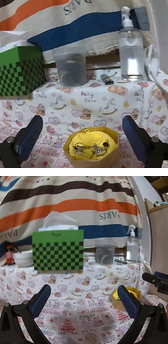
Estimate depth: the lighter at [107, 79]. Measure in mm. No need to be exact.
Answer:
The z-distance from the camera to the lighter at [107, 79] is 286 millimetres.
Tell me the distance from the viewpoint to the spot at [92, 10]. Measure in mm. No need to be exact.
Answer:
The spot at [92, 10] sits 251 millimetres from the camera.
Which is closer: the spot at [85, 25], the gold octagonal jewelry box at [94, 161]?
Answer:
In the depth comparison of the spot at [85, 25] and the gold octagonal jewelry box at [94, 161], the closer one is the gold octagonal jewelry box at [94, 161].
